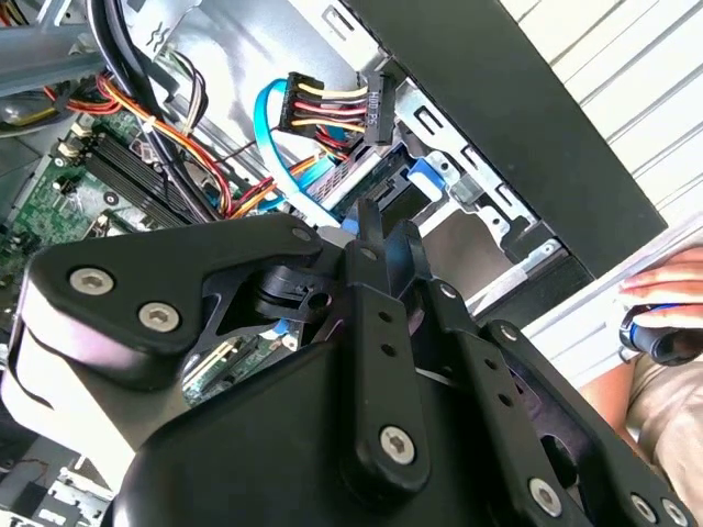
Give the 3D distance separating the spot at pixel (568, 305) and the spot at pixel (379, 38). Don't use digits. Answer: thirty-five centimetres
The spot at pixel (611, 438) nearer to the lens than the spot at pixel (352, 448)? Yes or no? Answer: no
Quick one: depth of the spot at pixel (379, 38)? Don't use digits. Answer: fifteen centimetres
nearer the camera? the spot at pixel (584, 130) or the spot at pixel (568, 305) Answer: the spot at pixel (584, 130)
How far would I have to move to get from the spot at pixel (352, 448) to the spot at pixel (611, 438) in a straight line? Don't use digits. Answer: six centimetres
